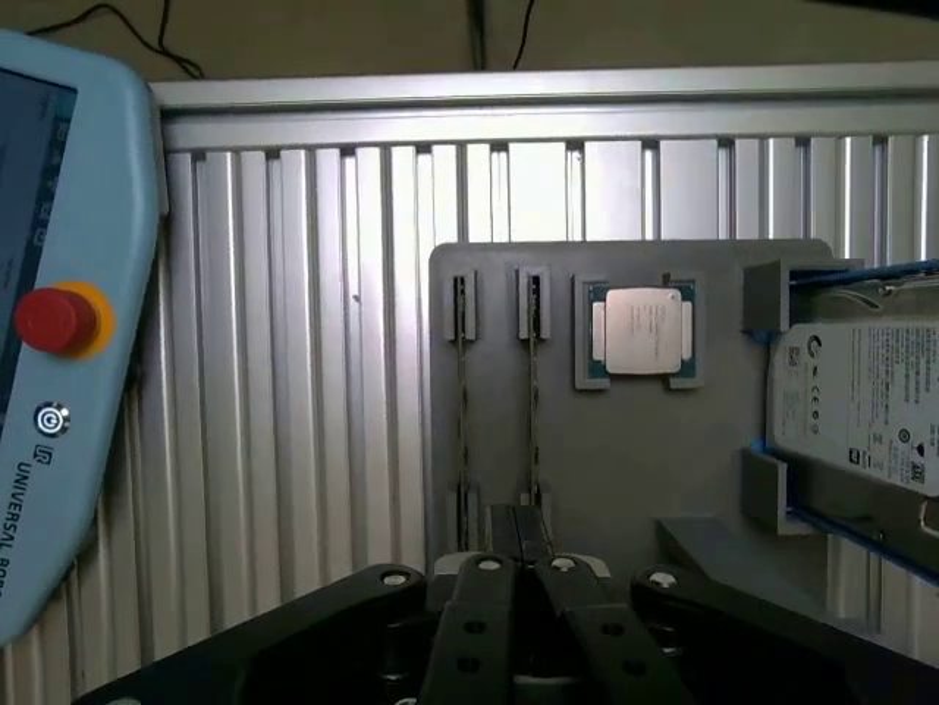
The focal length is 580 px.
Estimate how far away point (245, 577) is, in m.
0.32
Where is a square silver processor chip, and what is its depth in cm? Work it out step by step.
Location: (643, 316)
Endpoints: (642, 288), (642, 373)
Size in pixels = 373 - 288 = 85 px
Actual size ~ 4.2 cm
Depth = focal length * actual size / size in pixels = 580 * 4.2 / 85 = 28.7 cm
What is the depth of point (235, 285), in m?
0.31
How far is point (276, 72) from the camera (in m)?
1.15
